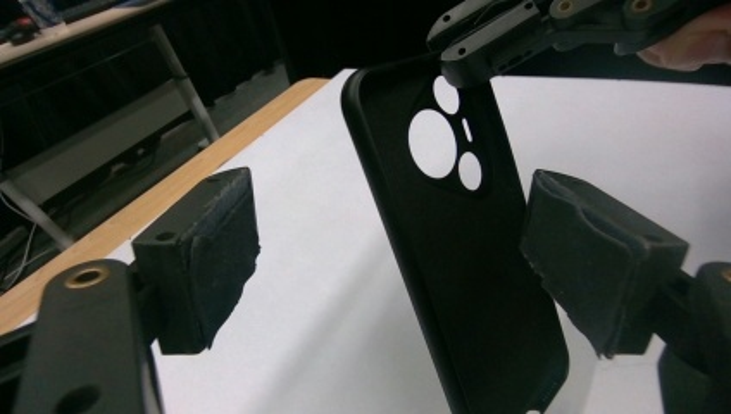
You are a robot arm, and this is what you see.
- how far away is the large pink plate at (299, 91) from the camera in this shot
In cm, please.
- No large pink plate in view, so I can't say.
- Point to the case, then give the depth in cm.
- (457, 259), 14.4 cm
